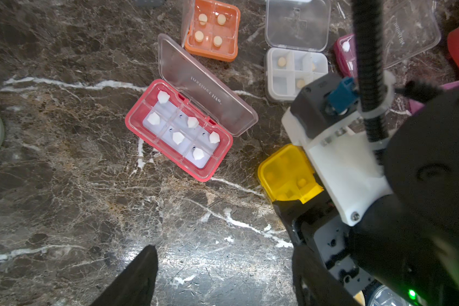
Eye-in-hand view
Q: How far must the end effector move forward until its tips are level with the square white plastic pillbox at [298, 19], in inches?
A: approximately 10.6 in
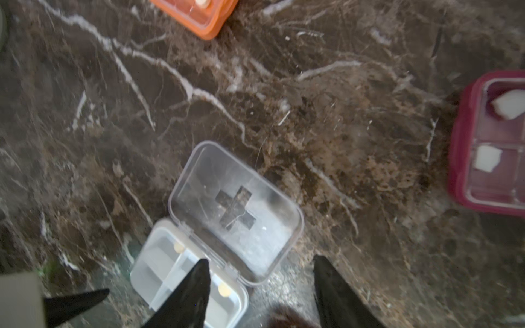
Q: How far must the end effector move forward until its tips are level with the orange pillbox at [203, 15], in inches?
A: approximately 3.9 in
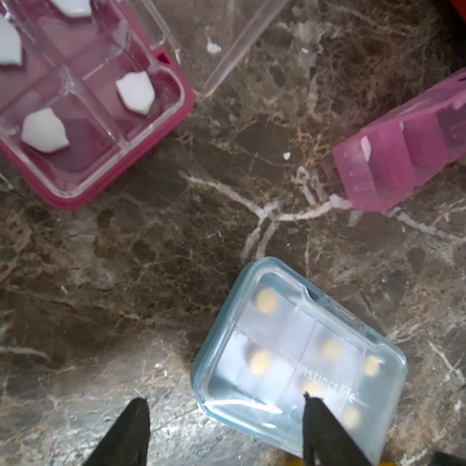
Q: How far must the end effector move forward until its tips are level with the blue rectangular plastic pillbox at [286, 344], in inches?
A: approximately 2.0 in
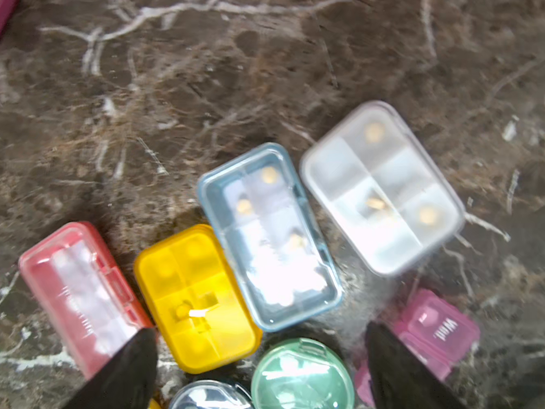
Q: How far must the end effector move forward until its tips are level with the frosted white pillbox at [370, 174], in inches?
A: approximately 3.8 in
